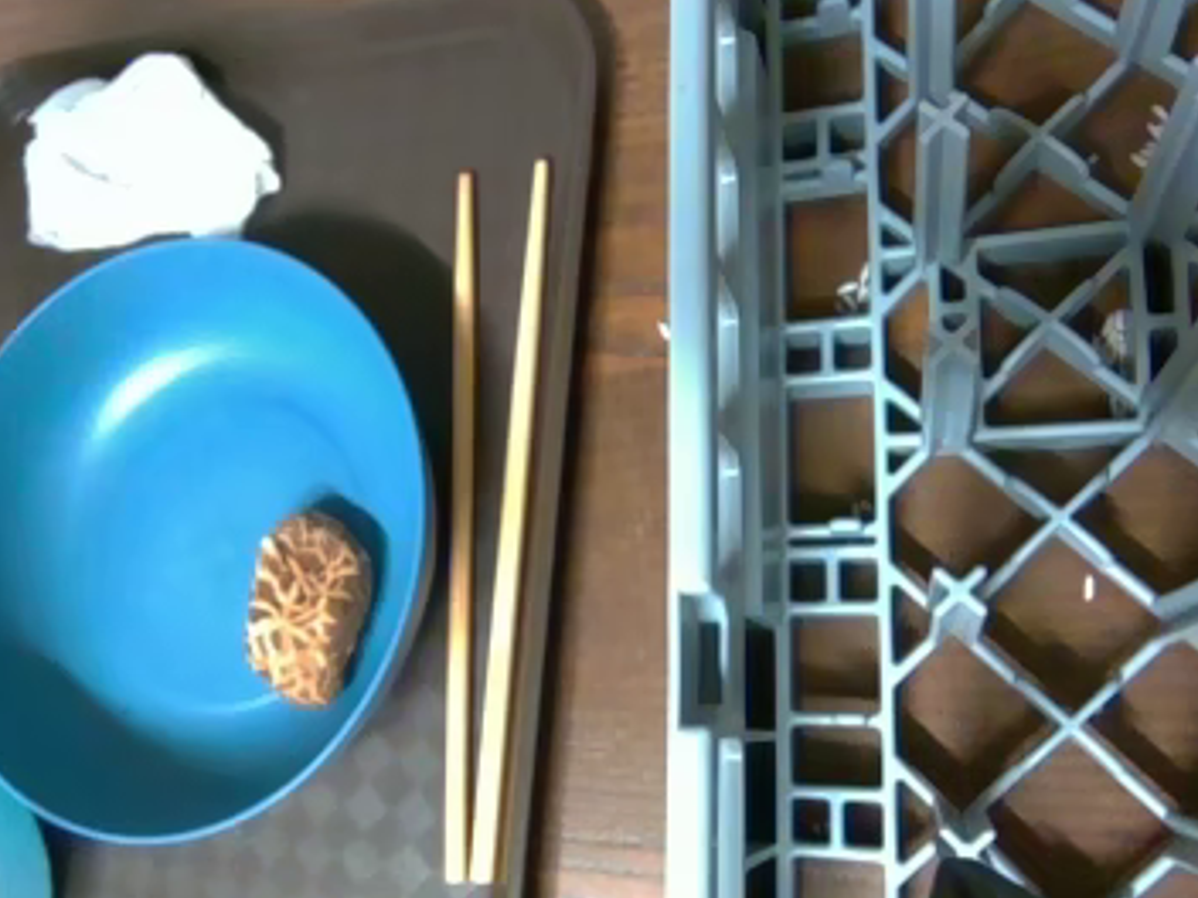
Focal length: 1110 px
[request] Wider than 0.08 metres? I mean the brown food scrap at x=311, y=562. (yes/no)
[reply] no
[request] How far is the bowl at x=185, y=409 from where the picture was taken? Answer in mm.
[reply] 424 millimetres
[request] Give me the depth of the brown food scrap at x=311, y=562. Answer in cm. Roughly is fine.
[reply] 37 centimetres
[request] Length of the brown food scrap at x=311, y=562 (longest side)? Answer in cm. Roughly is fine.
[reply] 6 centimetres
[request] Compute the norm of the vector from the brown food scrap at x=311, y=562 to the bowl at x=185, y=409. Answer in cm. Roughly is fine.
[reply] 10 centimetres
